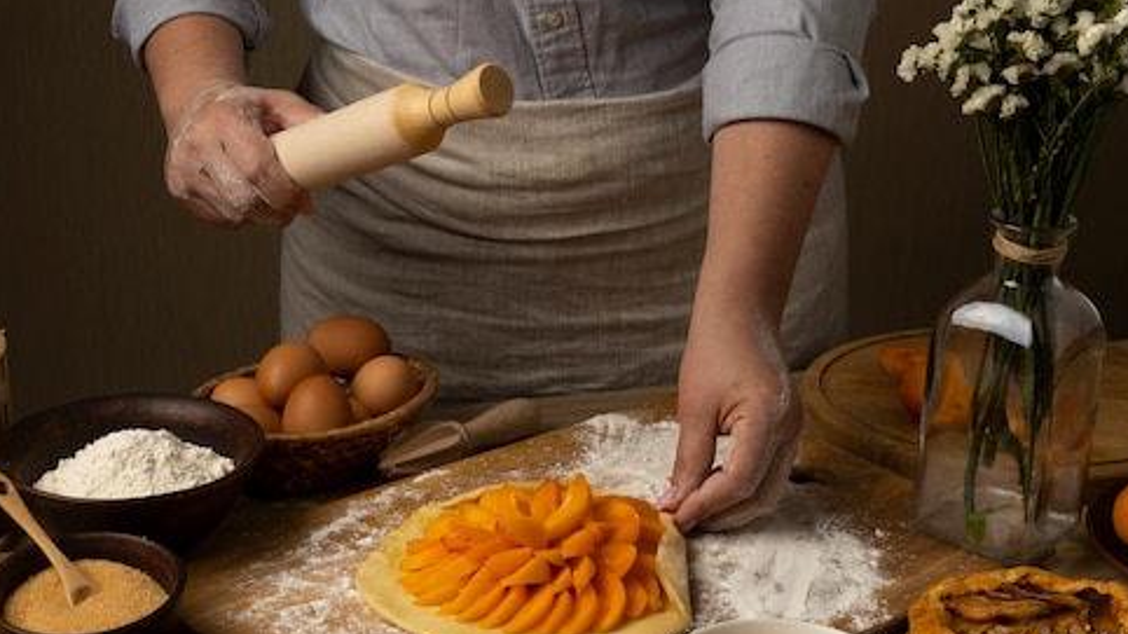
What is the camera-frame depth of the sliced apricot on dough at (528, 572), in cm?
140.6
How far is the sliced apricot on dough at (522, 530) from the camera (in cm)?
142.5
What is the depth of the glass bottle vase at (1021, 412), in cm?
148.8
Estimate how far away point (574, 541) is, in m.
1.422
